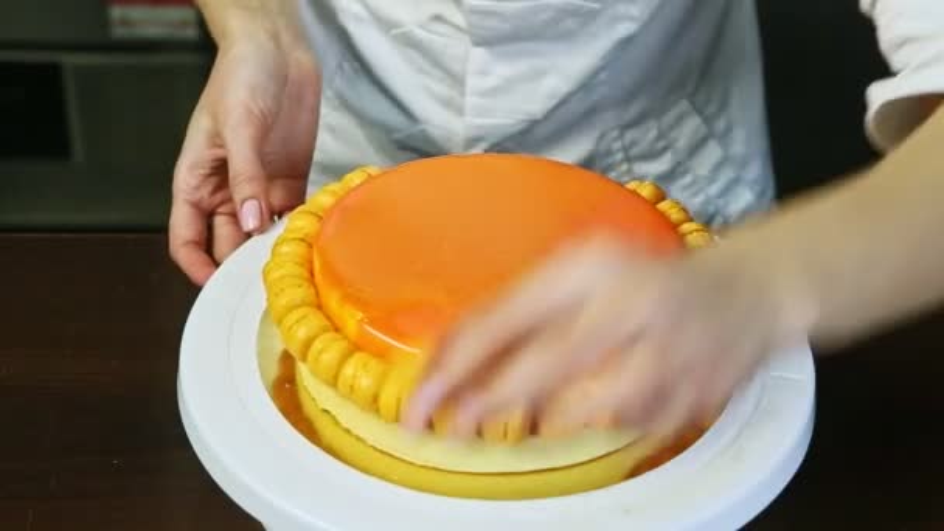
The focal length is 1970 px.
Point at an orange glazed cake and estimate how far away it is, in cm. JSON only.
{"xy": [418, 288], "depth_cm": 88.0}
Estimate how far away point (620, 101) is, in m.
1.196
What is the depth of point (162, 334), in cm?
106.1
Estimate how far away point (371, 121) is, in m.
1.238
